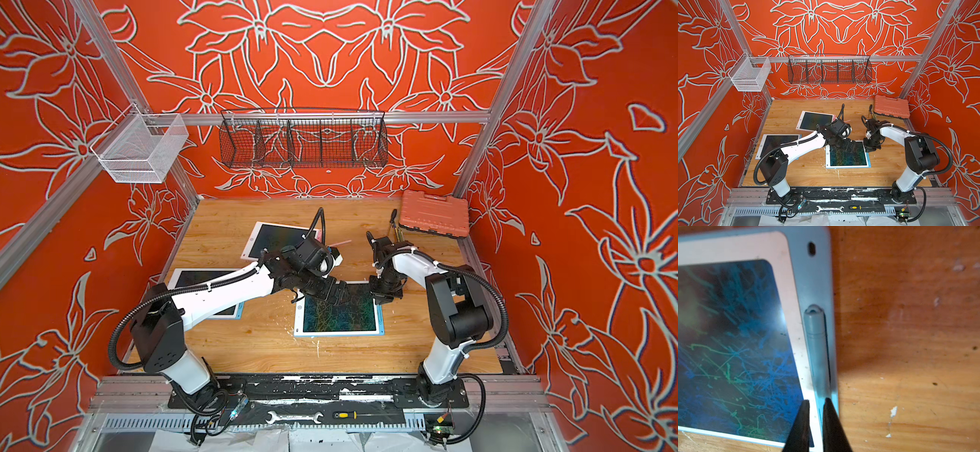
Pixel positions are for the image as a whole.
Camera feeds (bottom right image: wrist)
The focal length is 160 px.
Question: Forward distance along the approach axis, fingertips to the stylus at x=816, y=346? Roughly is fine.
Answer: It's 6 mm.

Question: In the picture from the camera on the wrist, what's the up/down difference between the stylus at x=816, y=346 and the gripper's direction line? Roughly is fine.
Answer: Move 38 mm up.

